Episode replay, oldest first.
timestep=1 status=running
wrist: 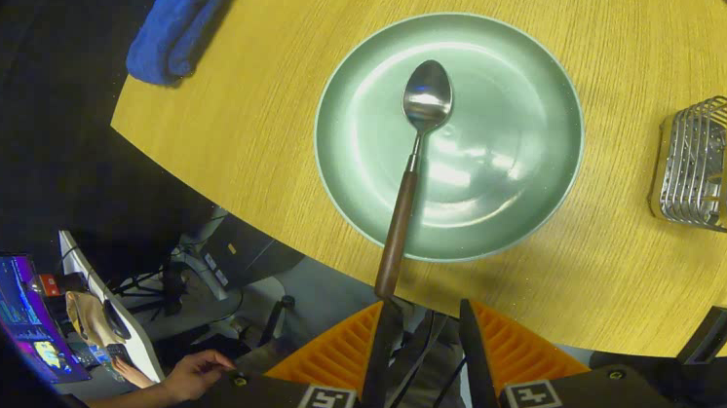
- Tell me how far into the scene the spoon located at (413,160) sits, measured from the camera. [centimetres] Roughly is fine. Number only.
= 23
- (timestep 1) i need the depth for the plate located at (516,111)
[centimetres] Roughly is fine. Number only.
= 22
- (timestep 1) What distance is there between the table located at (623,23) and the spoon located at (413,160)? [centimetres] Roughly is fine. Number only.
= 26
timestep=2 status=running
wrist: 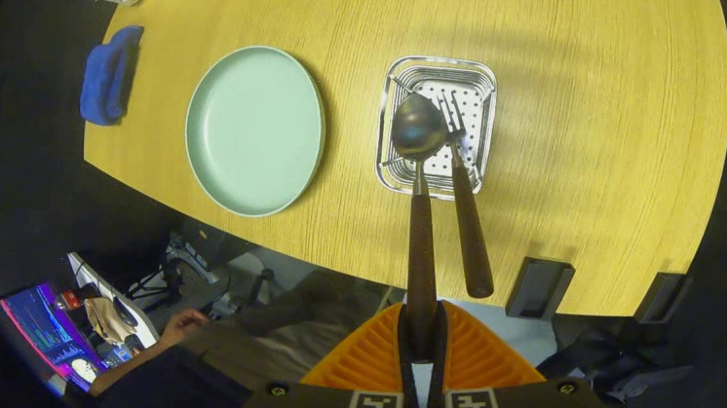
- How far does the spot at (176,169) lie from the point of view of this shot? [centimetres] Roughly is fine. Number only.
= 43
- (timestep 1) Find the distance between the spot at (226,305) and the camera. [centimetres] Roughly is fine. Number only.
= 139
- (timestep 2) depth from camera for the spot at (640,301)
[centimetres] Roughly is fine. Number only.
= 26
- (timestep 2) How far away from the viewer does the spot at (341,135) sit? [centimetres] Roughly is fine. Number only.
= 33
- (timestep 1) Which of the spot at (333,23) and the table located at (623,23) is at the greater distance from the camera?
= spot at (333,23)
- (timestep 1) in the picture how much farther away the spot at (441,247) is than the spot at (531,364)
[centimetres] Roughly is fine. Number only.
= 15
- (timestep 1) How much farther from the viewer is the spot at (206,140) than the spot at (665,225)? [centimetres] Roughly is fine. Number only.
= 18
